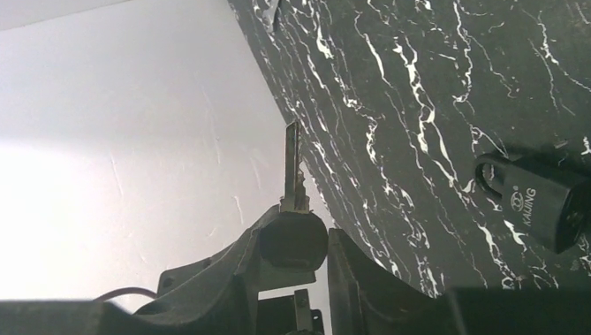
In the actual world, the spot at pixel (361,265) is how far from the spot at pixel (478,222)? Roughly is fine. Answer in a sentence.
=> The vector from the spot at pixel (361,265) to the spot at pixel (478,222) has a length of 0.30 m.
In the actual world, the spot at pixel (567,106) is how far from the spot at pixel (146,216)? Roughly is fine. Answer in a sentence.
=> The vector from the spot at pixel (567,106) to the spot at pixel (146,216) has a length of 0.65 m.
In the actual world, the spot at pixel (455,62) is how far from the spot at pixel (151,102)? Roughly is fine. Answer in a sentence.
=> The vector from the spot at pixel (455,62) to the spot at pixel (151,102) has a length of 0.60 m.
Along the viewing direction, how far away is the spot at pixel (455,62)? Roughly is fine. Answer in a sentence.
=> Seen from the camera, the spot at pixel (455,62) lies at a depth of 0.31 m.
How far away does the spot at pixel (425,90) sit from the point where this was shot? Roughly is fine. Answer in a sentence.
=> In camera coordinates, the spot at pixel (425,90) has a depth of 0.36 m.
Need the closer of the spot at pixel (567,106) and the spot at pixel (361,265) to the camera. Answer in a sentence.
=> In the depth comparison of the spot at pixel (567,106) and the spot at pixel (361,265), the closer one is the spot at pixel (361,265).
